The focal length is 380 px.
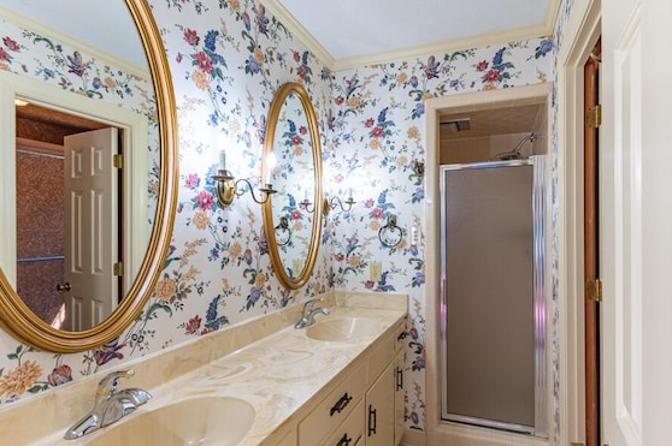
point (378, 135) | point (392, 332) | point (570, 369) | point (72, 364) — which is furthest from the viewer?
point (378, 135)

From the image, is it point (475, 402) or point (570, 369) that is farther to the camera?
point (475, 402)

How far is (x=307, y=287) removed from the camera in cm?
230

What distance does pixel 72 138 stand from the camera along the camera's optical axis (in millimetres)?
1053

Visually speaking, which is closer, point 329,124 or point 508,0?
point 508,0

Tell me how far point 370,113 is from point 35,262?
2096 mm

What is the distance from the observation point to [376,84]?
8.48ft

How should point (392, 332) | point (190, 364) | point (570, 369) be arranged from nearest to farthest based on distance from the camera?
point (190, 364) < point (570, 369) < point (392, 332)

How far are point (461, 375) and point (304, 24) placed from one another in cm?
246

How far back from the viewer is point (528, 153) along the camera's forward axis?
3.69 metres

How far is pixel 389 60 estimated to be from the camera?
8.33 ft

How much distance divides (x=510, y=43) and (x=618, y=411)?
2.23 metres

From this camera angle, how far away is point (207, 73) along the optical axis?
1.54m

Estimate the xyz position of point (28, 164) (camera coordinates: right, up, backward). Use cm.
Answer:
(-76, 15, -94)

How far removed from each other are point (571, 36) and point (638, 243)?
1.45 m

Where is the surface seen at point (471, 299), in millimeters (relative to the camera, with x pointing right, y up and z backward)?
(917, -523, -2585)

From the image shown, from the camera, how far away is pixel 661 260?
0.42m

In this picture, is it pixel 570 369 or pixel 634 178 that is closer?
pixel 634 178

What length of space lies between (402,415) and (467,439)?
0.42m

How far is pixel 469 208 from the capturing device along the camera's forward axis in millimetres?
2574

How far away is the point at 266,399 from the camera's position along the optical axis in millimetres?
1139

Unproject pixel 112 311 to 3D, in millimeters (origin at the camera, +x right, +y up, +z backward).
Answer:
(-668, -267, -1130)

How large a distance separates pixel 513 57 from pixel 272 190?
5.39ft
